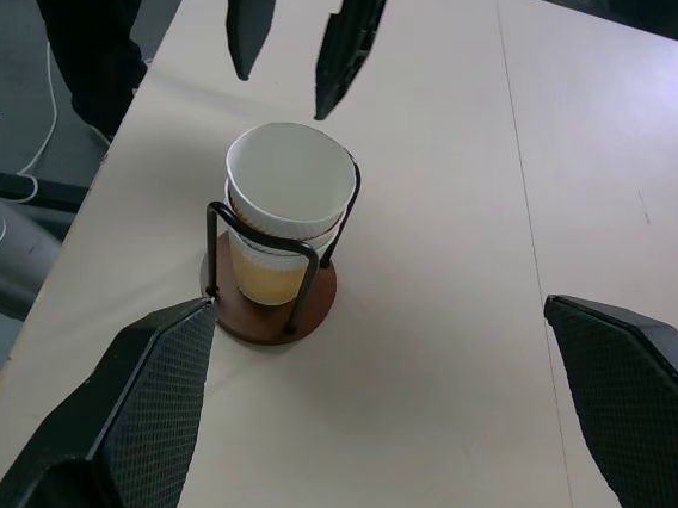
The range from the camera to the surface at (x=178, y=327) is 3.2 in.
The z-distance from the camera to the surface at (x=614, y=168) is 21.3 in.
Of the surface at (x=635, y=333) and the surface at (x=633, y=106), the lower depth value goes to the surface at (x=635, y=333).
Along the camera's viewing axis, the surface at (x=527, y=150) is 20.5 in out.
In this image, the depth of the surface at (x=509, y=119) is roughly 21.3 in.
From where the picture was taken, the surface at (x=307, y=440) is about 12.4 in away.
